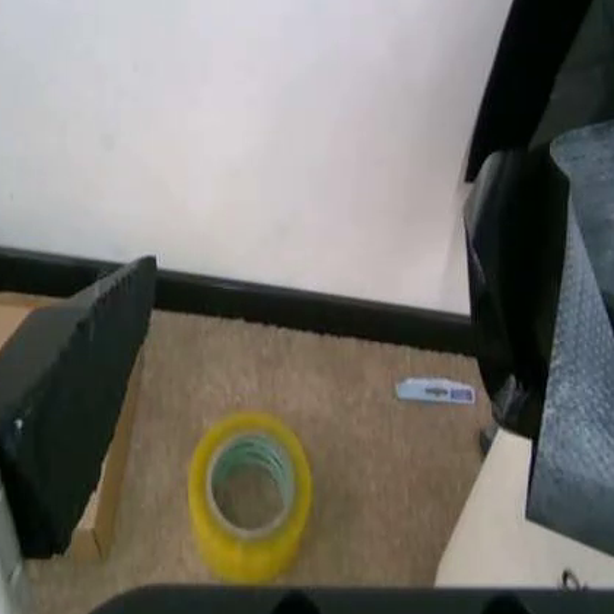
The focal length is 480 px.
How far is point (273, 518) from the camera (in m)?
0.494
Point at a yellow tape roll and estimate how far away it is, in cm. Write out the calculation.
Location: (241, 556)
Edge pixels: (188, 498), (311, 498)
Apparent span = 311 − 188 = 123 px
True span ≈ 11.9 cm
Distance = focal length × true span / apparent span = 480 × 11.9 / 123 = 46.4 cm
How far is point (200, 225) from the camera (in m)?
0.560
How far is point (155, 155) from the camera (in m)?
0.510
